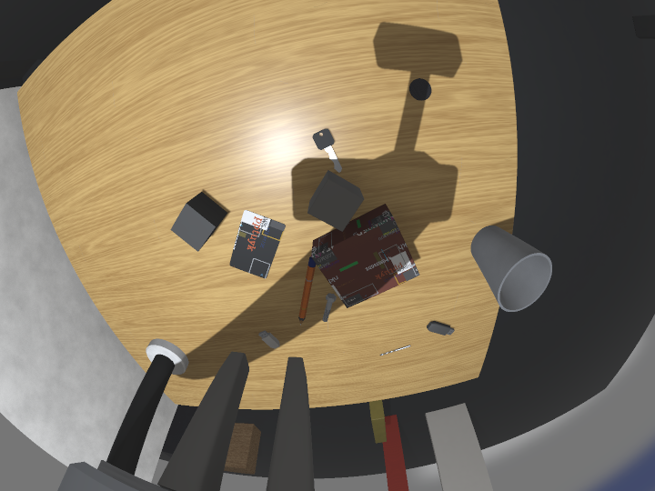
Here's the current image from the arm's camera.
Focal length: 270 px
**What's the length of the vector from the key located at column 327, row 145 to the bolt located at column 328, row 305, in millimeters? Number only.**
212

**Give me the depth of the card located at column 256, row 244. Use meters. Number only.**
0.336

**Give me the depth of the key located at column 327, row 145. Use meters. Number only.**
0.278

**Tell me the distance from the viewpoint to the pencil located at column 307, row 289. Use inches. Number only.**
14.1

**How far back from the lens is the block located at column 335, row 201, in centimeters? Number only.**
26.8

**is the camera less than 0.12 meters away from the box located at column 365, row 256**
no

